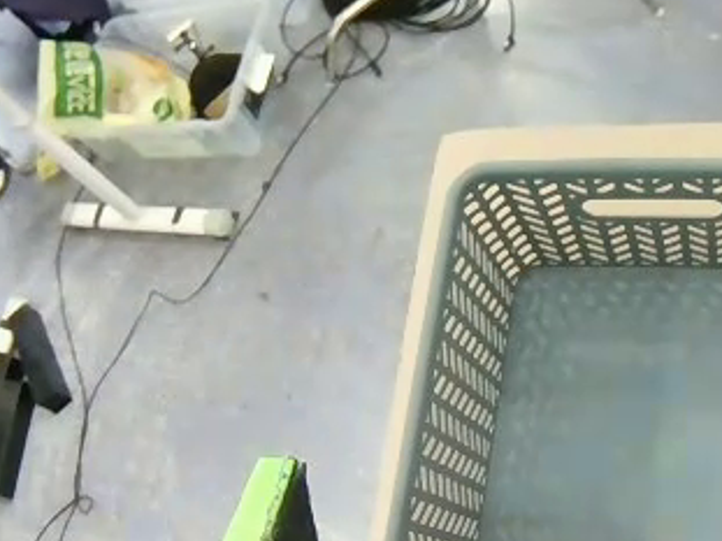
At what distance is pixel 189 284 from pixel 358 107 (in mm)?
539

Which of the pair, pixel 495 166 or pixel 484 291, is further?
pixel 484 291

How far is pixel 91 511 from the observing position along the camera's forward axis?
5.597 ft

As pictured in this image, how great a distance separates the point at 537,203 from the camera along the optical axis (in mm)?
488

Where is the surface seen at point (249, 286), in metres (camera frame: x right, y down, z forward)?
(-0.235, 0.036, 1.768)

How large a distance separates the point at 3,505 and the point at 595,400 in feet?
5.58

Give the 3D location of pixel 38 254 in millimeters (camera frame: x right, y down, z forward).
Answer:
(-839, -27, 2086)

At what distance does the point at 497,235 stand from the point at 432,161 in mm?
1216

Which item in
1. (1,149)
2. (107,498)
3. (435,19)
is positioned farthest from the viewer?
(1,149)

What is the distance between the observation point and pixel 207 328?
1.77 meters

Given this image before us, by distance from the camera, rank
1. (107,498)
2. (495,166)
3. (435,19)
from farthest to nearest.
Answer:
(435,19) > (107,498) > (495,166)

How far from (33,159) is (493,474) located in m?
2.05

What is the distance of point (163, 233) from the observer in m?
1.93

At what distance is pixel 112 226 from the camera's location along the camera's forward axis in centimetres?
197.6

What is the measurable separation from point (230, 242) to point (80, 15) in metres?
0.87

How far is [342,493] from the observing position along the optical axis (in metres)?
1.50

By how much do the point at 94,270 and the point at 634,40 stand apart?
134.4 centimetres

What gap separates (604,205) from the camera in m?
0.48

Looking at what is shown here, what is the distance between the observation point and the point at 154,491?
1.66 m

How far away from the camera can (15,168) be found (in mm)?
2279

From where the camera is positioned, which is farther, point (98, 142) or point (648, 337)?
point (98, 142)

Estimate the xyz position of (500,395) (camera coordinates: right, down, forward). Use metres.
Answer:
(0.089, 0.083, 0.543)
